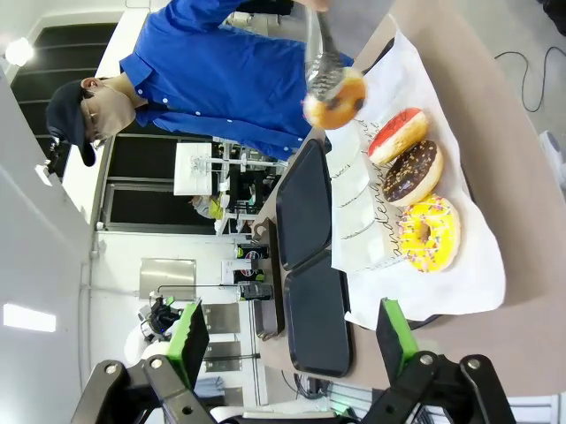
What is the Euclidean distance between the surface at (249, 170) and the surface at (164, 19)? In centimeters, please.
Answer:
Approximately 182.3 centimeters.
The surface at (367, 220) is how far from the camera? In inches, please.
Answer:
It's 16.8 inches away.
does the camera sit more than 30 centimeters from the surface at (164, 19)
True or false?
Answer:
True.
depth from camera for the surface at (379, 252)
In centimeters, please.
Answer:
That's 40.5 centimeters.
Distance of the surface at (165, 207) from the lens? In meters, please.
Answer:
Somewhere near 3.437 meters.
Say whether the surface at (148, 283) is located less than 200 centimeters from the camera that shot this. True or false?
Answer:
False.
